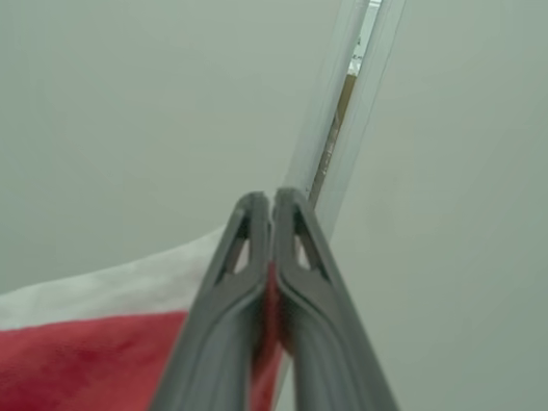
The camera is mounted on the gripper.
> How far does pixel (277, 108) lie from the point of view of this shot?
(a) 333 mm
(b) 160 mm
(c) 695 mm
c
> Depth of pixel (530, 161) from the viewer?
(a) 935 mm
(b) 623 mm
b
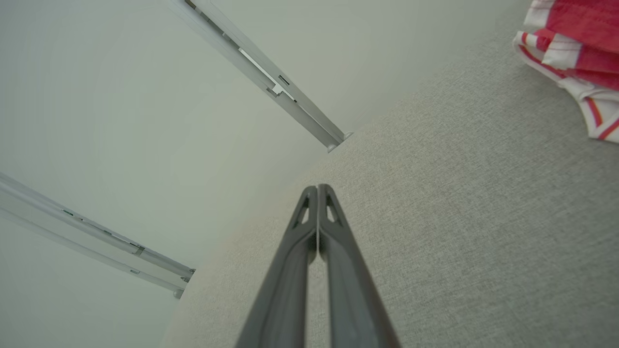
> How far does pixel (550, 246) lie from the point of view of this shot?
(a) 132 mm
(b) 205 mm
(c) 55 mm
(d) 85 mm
a
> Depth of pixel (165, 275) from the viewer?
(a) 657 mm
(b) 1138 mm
b
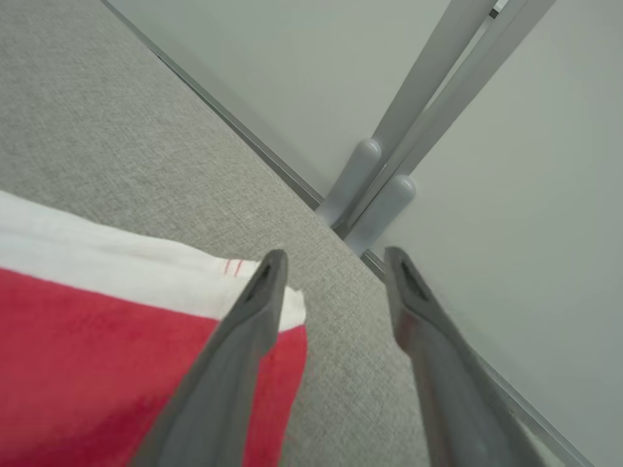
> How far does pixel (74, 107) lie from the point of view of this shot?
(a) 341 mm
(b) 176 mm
b
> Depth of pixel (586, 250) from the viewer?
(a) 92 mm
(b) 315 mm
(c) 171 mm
b
